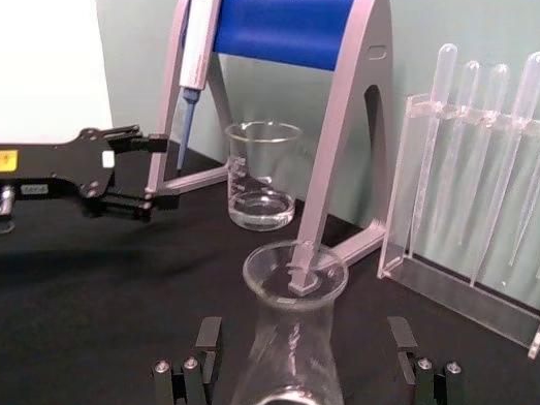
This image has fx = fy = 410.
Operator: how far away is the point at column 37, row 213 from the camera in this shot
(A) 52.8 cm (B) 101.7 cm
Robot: A
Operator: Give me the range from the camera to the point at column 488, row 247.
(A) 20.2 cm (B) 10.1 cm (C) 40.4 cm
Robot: C
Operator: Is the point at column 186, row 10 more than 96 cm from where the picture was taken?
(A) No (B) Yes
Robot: A
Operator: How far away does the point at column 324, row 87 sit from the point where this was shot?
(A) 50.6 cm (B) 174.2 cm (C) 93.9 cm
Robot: A
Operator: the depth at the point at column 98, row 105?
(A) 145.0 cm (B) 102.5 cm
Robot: B
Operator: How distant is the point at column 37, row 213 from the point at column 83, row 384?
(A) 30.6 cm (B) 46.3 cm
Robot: A
